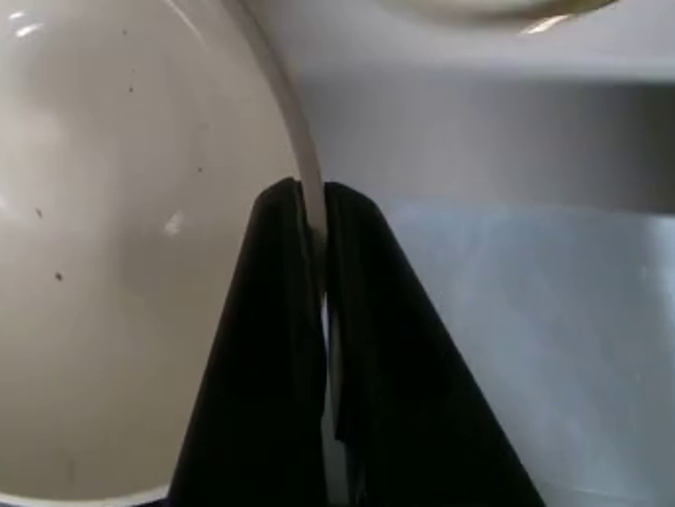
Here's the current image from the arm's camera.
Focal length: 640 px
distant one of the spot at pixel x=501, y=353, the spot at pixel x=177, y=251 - The spot at pixel x=501, y=353
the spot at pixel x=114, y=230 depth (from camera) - 17.7 cm
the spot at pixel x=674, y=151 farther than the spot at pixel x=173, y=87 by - 33.6 cm
